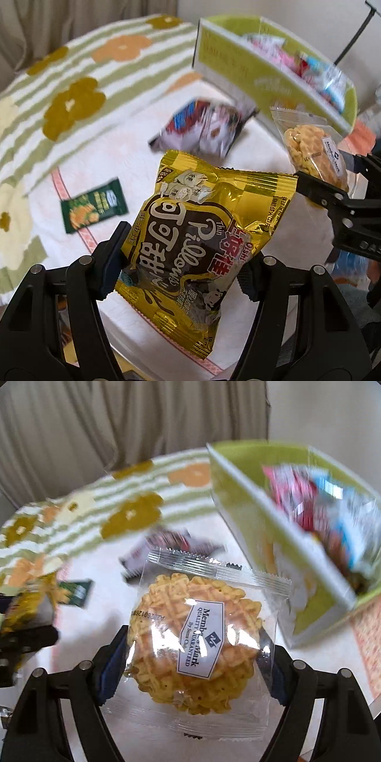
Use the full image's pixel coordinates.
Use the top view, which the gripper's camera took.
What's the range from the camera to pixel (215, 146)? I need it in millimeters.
226 millimeters
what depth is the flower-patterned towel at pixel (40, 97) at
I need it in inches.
19.4 inches
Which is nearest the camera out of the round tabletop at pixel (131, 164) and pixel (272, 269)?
pixel (272, 269)
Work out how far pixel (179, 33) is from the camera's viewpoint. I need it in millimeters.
688 millimeters
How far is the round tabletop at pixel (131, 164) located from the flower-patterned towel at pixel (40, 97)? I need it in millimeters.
689 millimeters
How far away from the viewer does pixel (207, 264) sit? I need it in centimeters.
7.4 centimeters
